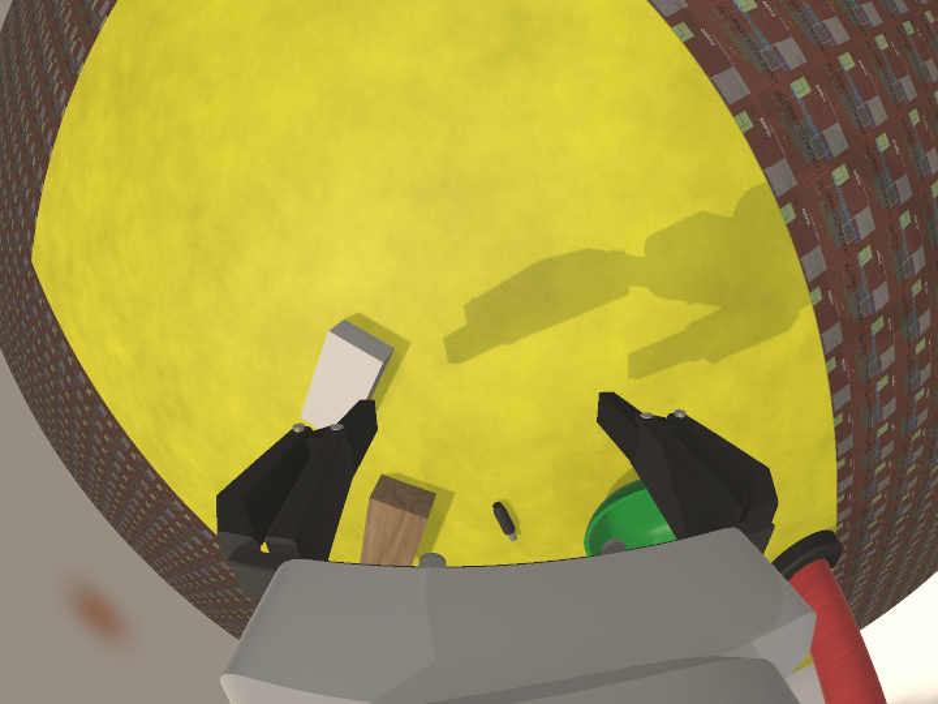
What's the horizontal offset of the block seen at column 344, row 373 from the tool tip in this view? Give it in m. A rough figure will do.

left: 0.08 m

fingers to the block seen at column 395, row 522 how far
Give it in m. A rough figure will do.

approximately 0.12 m

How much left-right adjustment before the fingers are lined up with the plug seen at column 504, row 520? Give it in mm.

right: 16 mm

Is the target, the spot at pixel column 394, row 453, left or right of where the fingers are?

left

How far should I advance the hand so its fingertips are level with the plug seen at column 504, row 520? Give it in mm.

approximately 52 mm

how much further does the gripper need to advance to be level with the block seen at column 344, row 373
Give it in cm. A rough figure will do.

approximately 4 cm

